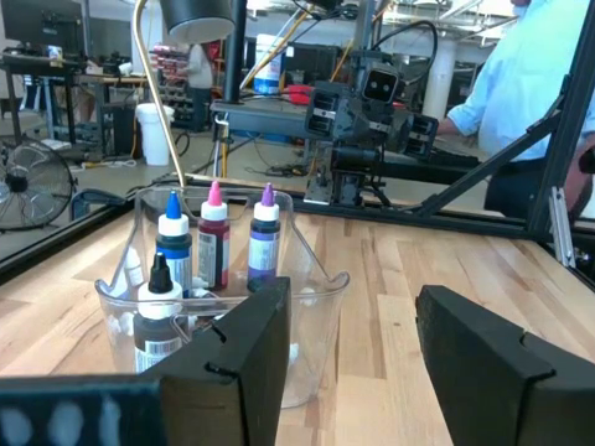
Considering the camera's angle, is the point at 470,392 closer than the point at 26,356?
Yes

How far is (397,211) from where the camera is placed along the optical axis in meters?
0.568

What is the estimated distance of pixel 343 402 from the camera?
0.266 metres

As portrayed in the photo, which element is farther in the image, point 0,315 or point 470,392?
point 0,315

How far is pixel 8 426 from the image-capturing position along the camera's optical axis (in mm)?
36

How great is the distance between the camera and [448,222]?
544mm

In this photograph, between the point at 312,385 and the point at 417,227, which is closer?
the point at 312,385

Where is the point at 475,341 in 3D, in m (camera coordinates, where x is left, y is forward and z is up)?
(-0.034, 0.074, -0.022)

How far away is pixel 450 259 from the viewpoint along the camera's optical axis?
0.452 m

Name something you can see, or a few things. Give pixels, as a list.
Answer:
- light blue shirt (542, 86)
- bottles (216, 238)

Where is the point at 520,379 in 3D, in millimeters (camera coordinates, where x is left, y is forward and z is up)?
(-35, 61, -25)

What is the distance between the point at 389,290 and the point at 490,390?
1.065ft

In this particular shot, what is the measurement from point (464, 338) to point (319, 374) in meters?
0.220

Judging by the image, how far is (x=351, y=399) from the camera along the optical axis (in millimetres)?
269

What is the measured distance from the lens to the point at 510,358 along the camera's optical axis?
0.064 metres

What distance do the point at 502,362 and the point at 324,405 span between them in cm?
22.1

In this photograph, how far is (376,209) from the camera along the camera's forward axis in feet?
1.853
